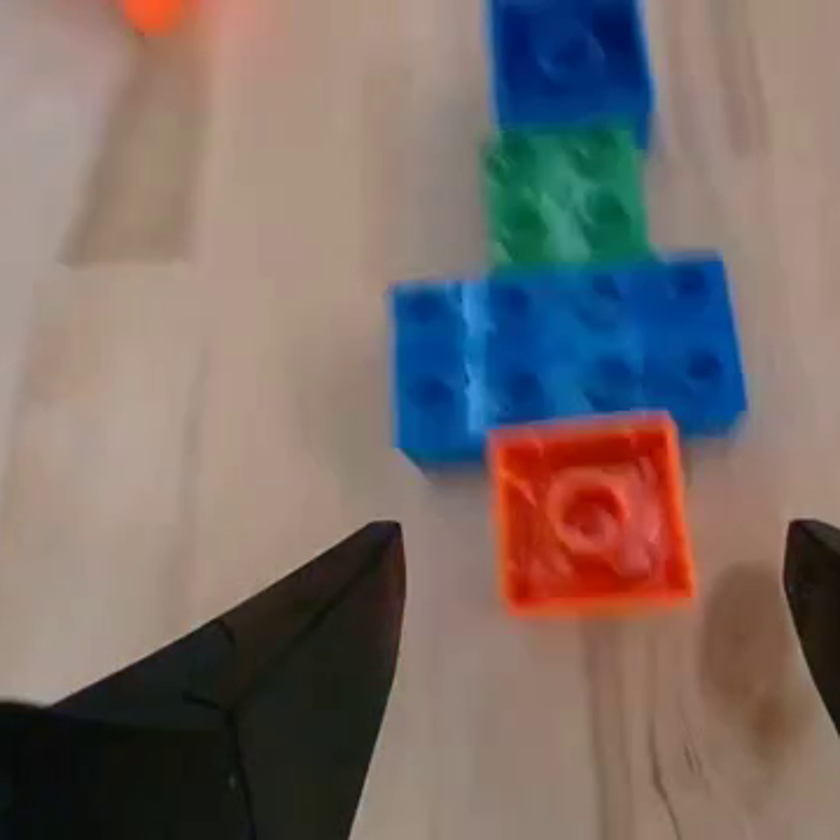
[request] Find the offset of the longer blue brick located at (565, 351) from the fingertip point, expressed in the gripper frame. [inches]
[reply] Left: 0.2 inches, up: 0.7 inches and forward: 1.5 inches
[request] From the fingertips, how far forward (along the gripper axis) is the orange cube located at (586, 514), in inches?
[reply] About 0.9 inches
